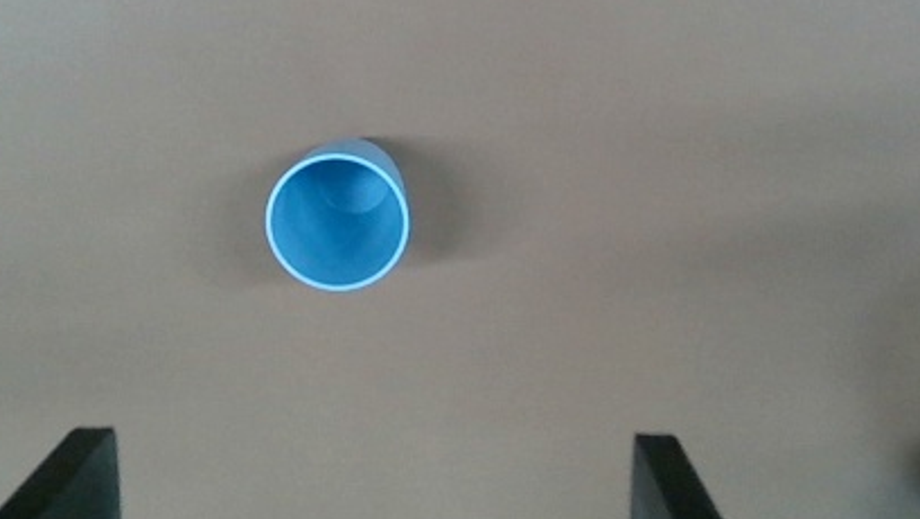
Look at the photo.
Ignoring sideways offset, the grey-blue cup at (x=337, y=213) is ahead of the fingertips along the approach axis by 40.9 cm.
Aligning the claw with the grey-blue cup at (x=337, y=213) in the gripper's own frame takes 5.3 cm left and 3.8 cm down.
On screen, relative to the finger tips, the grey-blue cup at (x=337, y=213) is higher.
